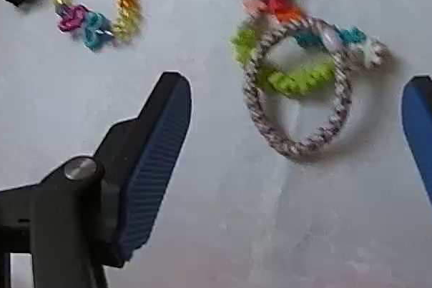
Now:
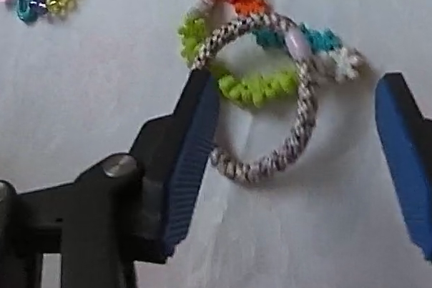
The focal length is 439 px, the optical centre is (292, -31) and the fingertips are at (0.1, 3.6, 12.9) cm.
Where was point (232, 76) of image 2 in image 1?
[280, 72]
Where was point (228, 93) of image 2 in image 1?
[278, 86]
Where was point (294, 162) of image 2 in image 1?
[337, 134]
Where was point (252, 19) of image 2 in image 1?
[293, 24]
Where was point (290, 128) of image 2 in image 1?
[331, 107]
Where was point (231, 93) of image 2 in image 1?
[281, 85]
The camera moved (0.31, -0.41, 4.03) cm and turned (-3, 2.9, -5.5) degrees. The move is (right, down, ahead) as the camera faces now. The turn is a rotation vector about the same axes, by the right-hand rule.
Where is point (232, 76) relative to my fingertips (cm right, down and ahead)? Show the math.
Same point in image 1: (280, 72)
Lens distortion: small
Without the rotation = (280, 72) rotated by (3, -2.9, 5.5) degrees = (249, 46)
Shift in y = 46 - 76 = -30 px
Pixels from centre = 46 - (-31) = 77 px
Depth = (focal length * move down - pixels from centre * move ahead) / shift = (439 * (-0.41) - 77 * 4.03) / (-30) = (-179.99 - 310.31) / (-30) = -490.3 / (-30) = 16.3 cm
Right of the camera = (x - centre x) * depth / focal length = (232 - 292) * 16.3 / 439 = -2.2 cm
Down from the camera = (y - centre y) * depth / focal length = (76 - (-31)) * 16.3 / 439 = 4.0 cm
From the fingertips = (right, down, depth) - fingertips = (-2.2, 4.0, 16.3) - (0.1, 3.6, 12.9) = (-2.3, 0.4, 3.4) cm
Would the fingertips close on that exact spot? no
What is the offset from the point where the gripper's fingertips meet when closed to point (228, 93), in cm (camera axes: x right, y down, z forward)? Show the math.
Same point in image 1: (278, 86)
Lens distortion: small
Without the rotation = (278, 86) rotated by (3, -2.9, 5.5) degrees = (246, 59)
Shift in y = 59 - 93 = -34 px
Pixels from centre = 59 - (-31) = 90 px
Depth = (focal length * move down - pixels from centre * move ahead) / shift = (439 * (-0.41) - 90 * 4.03) / (-34) = (-179.99 - 362.7) / (-34) = -542.69 / (-34) = 16.0 cm
Right of the camera ≈ -2.4 cm
Down from the camera ≈ 4.7 cm
From the fingertips = (right, down, depth) - fingertips = (-2.4, 4.7, 16.0) - (0.1, 3.6, 12.9) = (-2.5, 1.1, 3.1) cm
Would the fingertips close on that exact spot? no
